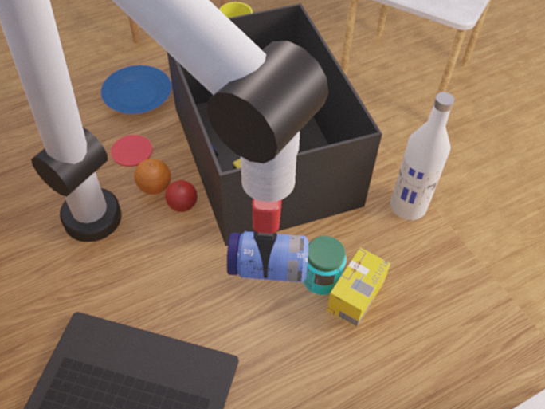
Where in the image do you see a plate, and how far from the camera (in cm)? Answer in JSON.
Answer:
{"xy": [136, 89], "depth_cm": 142.9}

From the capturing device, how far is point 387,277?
3.759ft

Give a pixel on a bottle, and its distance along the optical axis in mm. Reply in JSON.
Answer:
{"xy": [423, 163], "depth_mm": 1085}

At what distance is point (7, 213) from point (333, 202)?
2.161ft

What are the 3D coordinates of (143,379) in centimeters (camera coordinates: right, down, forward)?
(-21.6, 29.3, 100.6)

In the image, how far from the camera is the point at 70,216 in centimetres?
117.1

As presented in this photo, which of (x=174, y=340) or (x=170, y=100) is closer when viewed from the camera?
(x=174, y=340)

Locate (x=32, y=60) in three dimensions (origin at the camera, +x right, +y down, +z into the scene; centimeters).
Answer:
(-32.9, -19.7, 82.3)

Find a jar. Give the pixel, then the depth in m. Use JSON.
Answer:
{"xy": [324, 265], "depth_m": 1.045}

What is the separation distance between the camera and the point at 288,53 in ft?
1.993

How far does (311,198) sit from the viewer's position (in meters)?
1.151

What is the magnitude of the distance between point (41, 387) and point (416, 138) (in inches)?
30.44

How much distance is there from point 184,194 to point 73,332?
32.8cm

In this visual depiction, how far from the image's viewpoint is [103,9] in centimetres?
265.0

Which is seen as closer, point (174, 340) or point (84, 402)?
point (84, 402)

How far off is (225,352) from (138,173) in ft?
1.338

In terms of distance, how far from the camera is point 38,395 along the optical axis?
0.987 metres

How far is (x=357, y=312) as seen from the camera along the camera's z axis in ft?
3.409

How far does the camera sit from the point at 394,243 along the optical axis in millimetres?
1191
